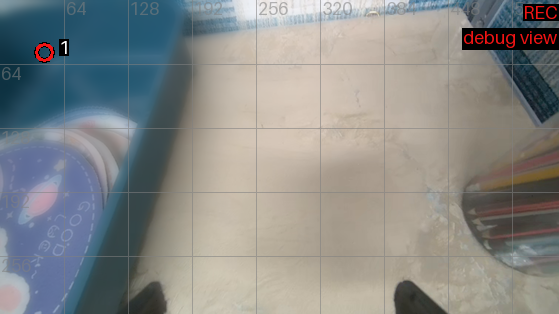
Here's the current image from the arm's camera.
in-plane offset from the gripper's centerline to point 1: 0.32 m to the left; 0.06 m up
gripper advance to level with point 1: 0.29 m
